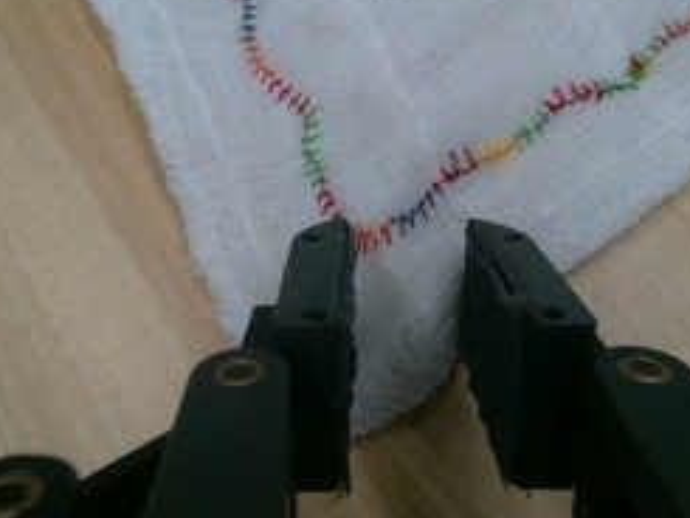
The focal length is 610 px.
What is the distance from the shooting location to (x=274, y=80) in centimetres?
11.5

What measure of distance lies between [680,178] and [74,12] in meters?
0.133

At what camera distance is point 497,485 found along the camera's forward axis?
4.13 inches

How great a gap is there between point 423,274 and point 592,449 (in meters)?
0.039

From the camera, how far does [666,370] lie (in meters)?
0.066

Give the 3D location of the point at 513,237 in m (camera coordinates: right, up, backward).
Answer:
(0.025, 0.003, -0.089)

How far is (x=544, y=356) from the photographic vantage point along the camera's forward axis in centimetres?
7.0

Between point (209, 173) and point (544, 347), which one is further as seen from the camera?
point (209, 173)

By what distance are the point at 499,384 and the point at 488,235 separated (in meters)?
0.022

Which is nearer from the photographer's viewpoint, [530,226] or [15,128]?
[530,226]

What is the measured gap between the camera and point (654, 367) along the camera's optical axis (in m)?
0.067

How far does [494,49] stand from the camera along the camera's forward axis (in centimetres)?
11.5

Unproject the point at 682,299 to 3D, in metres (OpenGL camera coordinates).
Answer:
(0.063, -0.008, -0.114)

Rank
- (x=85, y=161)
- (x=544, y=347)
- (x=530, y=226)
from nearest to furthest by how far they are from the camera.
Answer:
(x=544, y=347) < (x=530, y=226) < (x=85, y=161)

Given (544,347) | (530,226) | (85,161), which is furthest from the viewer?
(85,161)

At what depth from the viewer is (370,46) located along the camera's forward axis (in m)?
0.115

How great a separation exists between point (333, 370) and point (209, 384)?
1.4 cm

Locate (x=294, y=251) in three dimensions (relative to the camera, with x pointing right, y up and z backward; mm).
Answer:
(-7, 1, -86)

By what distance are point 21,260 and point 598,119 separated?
11.2 centimetres

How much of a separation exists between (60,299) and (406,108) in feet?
0.243

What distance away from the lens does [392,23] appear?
0.386 ft

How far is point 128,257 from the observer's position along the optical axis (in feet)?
0.390
